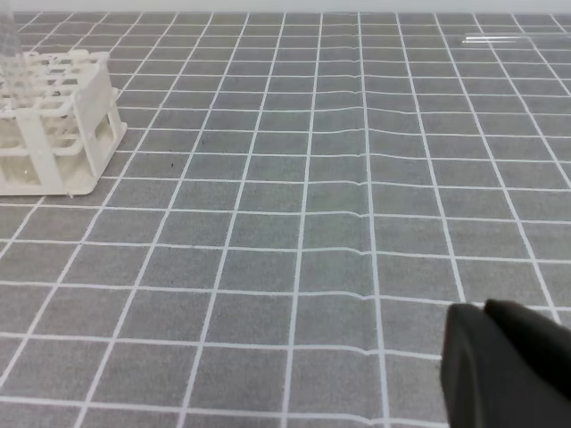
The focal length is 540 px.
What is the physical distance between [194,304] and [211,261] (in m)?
0.037

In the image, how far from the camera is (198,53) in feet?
1.999

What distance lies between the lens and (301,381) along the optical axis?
0.872ft

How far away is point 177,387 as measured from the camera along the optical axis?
0.871ft

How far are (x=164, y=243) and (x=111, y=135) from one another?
13.8 cm

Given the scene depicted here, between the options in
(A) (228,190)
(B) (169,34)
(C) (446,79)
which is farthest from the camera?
(B) (169,34)

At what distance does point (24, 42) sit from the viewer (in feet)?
2.148

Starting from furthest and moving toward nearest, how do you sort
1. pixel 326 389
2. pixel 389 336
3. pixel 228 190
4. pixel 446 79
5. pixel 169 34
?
pixel 169 34, pixel 446 79, pixel 228 190, pixel 389 336, pixel 326 389

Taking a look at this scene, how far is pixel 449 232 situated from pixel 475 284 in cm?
4.8

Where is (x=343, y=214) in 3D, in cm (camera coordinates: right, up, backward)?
(4.6, 1.0, -36.9)

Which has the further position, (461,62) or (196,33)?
(196,33)

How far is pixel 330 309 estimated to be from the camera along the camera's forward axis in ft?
0.990

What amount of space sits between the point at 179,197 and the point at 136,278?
0.084m

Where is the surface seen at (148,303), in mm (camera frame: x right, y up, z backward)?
(-73, -43, -310)

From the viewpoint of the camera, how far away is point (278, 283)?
1.047 ft

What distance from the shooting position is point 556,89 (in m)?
0.512

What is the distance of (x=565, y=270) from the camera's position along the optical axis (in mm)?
322

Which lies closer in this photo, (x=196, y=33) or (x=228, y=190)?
(x=228, y=190)

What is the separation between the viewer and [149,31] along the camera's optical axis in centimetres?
66.8

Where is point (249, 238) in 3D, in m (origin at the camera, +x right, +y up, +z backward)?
(-0.018, -0.006, -0.352)

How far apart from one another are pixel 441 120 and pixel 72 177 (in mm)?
304

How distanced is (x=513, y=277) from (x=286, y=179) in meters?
0.170

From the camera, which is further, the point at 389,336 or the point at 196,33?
the point at 196,33
